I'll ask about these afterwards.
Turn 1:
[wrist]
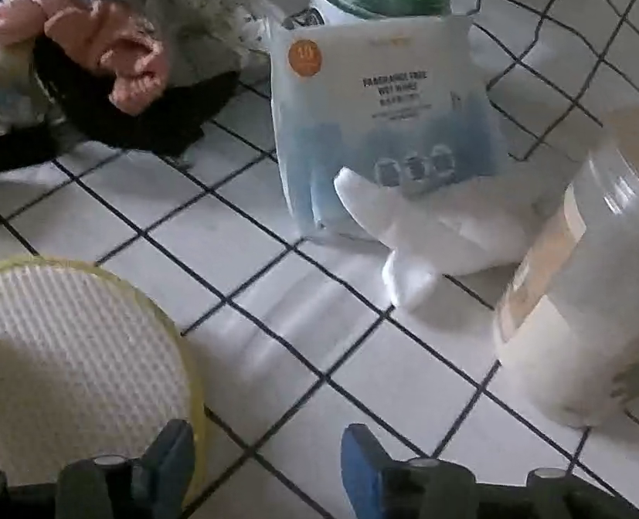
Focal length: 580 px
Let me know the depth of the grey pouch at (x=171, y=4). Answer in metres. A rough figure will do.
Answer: about 0.27 meters
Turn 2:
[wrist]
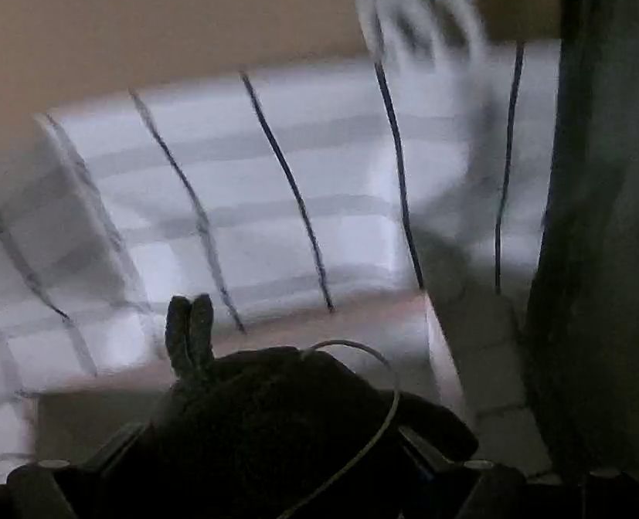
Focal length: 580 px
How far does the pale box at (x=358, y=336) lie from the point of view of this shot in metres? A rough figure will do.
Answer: about 0.24 meters
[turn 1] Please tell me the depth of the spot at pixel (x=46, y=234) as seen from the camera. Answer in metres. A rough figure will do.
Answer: about 0.22 meters
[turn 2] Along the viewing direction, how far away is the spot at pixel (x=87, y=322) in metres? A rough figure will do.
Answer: about 0.28 meters
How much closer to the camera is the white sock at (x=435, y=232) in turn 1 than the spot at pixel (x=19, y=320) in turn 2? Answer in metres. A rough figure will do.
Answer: 0.04 meters
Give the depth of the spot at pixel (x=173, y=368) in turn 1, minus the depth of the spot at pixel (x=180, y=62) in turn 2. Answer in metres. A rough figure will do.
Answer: -0.04 meters
